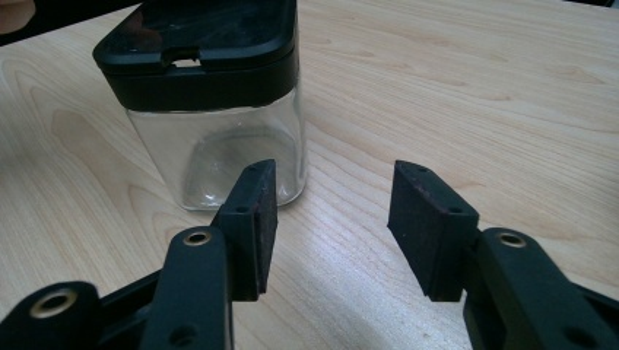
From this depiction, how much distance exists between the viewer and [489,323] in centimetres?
6.3

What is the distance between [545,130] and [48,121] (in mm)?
352

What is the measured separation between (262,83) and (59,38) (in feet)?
1.256

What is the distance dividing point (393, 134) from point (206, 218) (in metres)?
0.125

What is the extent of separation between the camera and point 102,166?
0.656 ft

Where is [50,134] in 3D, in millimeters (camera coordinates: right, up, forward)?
(-187, 29, 228)

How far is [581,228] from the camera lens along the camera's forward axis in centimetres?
15.0

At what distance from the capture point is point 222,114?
119mm

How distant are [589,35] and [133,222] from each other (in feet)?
1.317

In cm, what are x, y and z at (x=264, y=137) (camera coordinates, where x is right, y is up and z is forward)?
(-1.8, 1.6, 13.4)

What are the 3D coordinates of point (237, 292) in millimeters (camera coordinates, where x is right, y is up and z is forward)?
(-18, -29, 78)

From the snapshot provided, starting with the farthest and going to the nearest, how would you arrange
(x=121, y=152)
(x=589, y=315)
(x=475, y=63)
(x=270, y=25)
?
(x=475, y=63)
(x=121, y=152)
(x=270, y=25)
(x=589, y=315)

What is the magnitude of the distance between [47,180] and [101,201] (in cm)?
4.8

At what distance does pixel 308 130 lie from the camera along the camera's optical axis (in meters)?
0.214

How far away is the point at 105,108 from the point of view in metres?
0.248

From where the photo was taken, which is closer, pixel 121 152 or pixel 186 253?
pixel 186 253

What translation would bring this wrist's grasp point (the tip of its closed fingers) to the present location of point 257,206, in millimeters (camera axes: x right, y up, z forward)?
(-21, -1, -35)

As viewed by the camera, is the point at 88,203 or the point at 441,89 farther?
the point at 441,89

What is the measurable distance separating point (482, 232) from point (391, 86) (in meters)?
0.196

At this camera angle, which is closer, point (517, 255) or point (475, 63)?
point (517, 255)

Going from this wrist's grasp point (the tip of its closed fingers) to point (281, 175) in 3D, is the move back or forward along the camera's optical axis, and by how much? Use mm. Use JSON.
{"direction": "forward", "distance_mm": 39}

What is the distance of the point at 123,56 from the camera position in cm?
10.5

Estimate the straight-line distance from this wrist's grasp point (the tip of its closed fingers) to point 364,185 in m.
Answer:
0.067

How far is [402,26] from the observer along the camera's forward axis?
1.067 feet

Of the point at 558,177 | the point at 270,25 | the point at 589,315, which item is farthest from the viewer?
the point at 558,177

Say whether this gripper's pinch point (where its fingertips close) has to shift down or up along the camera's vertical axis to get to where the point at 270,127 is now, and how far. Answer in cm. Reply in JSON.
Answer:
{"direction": "up", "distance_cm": 2.6}

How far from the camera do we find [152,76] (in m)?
0.106
